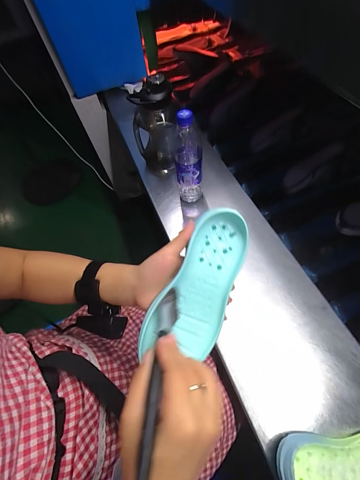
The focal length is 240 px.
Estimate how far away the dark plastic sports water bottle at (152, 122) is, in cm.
63.6
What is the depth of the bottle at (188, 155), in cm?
54.1
